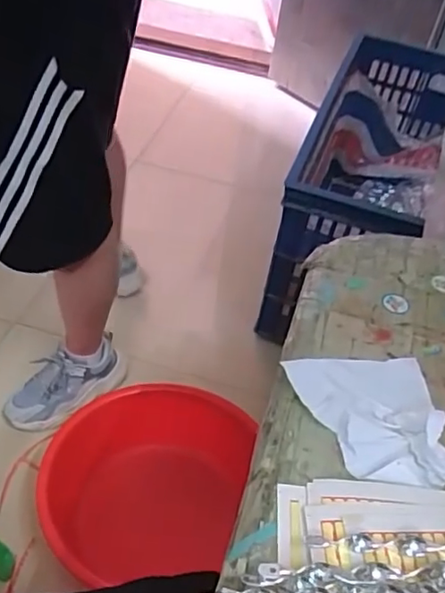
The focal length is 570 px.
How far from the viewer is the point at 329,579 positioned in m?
0.334

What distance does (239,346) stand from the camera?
1572 millimetres

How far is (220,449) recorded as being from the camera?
3.611ft

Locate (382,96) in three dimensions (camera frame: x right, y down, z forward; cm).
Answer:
(48.2, -59.1, 187.0)

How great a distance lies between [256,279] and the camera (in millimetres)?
1927

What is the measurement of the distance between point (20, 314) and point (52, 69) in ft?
2.694

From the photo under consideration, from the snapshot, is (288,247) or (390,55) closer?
(288,247)

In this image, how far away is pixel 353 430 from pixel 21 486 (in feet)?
2.863

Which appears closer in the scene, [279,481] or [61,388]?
[279,481]

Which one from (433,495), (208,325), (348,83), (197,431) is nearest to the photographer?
(433,495)

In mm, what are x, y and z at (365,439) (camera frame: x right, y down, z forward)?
(111, 113, 433)

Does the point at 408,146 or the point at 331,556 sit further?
the point at 408,146

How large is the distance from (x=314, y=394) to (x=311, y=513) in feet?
0.347

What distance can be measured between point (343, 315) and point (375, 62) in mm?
1520

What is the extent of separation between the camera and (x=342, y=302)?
56.3 cm

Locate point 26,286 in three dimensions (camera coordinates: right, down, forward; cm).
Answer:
(-48.2, -1.8, 139.2)

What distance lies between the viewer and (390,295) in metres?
0.579

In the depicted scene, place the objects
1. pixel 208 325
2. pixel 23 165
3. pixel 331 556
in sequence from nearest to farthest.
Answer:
1. pixel 331 556
2. pixel 23 165
3. pixel 208 325

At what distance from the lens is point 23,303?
1.380 metres

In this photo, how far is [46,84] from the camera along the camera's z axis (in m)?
0.685

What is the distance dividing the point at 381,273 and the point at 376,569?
33.3 cm

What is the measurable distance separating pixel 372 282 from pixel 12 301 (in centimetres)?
103.8

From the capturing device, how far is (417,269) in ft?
2.023
